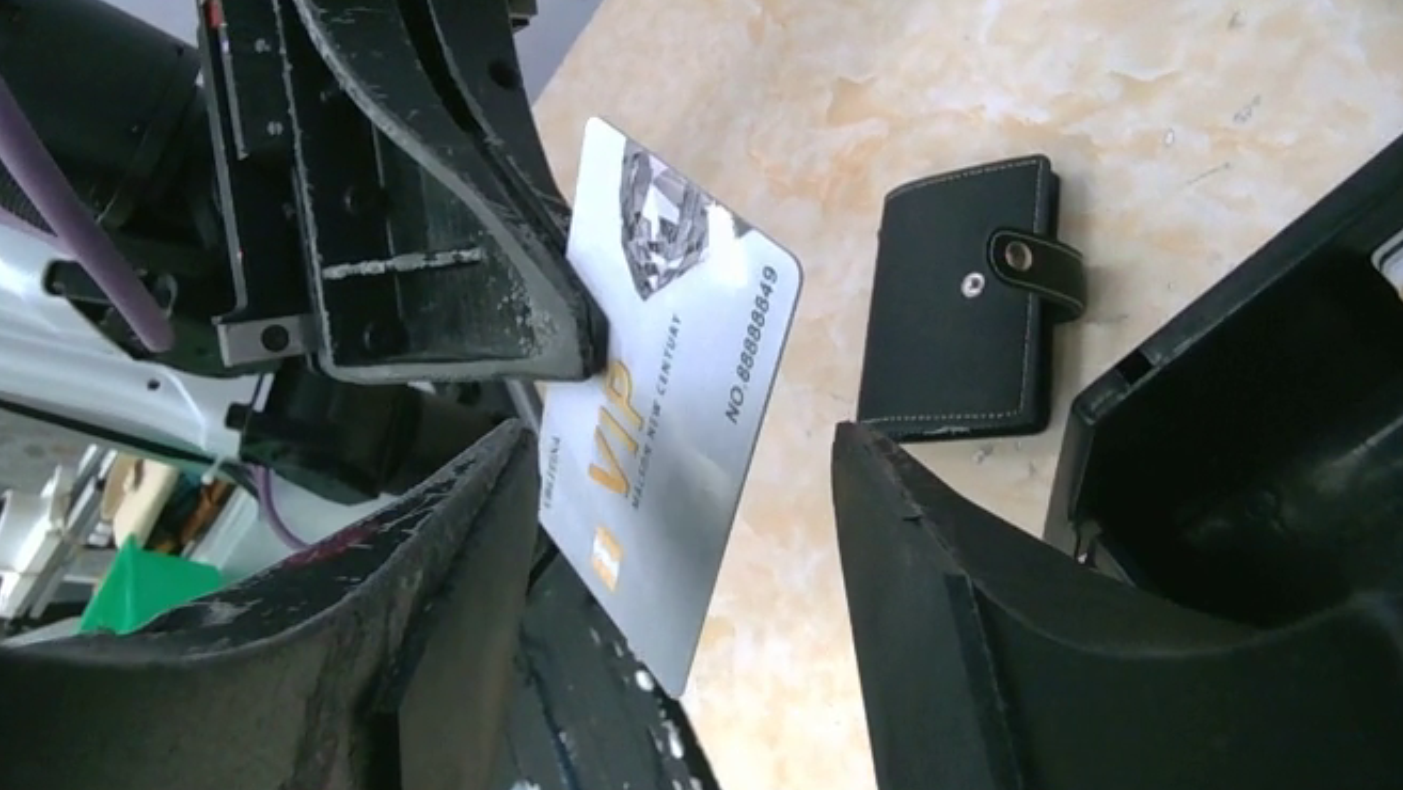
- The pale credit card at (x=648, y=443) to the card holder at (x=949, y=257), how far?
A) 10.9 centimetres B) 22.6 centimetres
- B) 22.6 centimetres
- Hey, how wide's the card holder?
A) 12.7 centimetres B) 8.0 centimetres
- B) 8.0 centimetres
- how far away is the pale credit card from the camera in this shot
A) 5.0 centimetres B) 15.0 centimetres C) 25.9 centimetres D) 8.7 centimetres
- B) 15.0 centimetres
